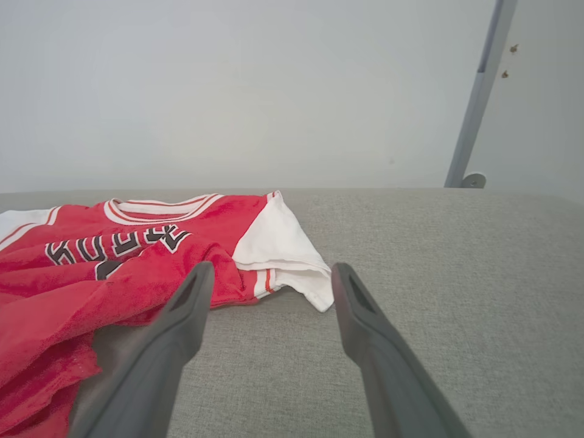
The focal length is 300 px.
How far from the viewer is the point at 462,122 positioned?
1.729 feet

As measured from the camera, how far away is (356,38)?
1.543ft

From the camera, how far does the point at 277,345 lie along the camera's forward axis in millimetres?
221

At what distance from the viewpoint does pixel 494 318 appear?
238mm

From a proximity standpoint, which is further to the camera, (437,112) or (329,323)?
(437,112)

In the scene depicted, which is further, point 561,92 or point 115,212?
point 561,92

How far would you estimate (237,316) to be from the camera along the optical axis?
241 millimetres

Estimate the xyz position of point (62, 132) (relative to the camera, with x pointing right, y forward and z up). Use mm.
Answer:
(-472, 593, 179)

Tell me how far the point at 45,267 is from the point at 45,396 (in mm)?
147

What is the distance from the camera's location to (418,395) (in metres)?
0.063

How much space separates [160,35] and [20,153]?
44.8 cm

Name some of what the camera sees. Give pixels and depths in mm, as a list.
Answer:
- pale wall (184, 90): 530 mm
- grey metal pole (477, 90): 512 mm

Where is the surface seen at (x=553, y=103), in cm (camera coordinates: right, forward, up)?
(43.6, 53.1, 19.2)

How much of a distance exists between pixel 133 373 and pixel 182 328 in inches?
0.66

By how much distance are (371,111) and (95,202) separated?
460 mm

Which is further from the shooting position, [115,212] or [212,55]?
[212,55]

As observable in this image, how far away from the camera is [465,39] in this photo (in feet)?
1.508

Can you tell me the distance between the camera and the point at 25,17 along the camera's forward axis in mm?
477
